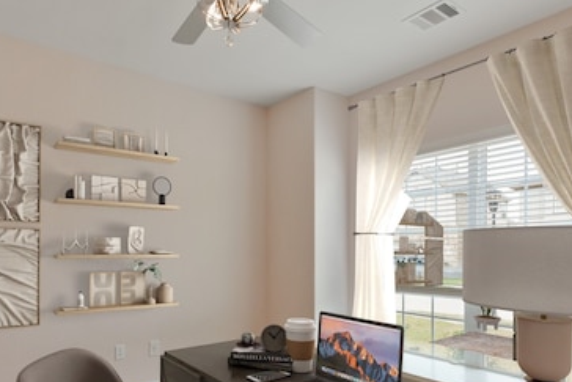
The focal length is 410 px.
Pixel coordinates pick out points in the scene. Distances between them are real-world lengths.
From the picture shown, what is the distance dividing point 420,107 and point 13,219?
10.5 feet

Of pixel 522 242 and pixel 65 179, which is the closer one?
pixel 522 242

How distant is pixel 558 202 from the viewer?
2787mm

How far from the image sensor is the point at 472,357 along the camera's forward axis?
312cm

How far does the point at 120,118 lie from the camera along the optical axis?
3361mm

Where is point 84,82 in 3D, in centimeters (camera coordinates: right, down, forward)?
(-161, -85, 319)

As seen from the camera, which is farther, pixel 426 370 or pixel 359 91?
pixel 359 91

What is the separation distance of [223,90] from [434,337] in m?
2.83

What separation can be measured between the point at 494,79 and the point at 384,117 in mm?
904

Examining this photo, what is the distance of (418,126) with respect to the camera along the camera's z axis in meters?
3.49

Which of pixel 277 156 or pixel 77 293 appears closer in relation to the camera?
pixel 77 293

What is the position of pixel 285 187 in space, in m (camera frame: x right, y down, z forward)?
(-0.04, -0.01, 4.10)

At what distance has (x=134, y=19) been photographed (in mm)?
2713

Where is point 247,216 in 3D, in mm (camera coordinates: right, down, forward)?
(-413, 268, 4123)

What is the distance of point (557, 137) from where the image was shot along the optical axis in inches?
105

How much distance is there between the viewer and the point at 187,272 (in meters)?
3.62

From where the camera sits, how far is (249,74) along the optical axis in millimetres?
3603

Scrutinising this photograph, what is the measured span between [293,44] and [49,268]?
243 centimetres

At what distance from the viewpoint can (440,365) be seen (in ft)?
10.4

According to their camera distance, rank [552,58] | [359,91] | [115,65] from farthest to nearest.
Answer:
[359,91]
[115,65]
[552,58]

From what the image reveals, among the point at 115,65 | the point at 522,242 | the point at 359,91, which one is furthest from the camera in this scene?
the point at 359,91

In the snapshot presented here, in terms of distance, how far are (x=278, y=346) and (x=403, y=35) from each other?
228cm

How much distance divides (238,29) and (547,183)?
207cm
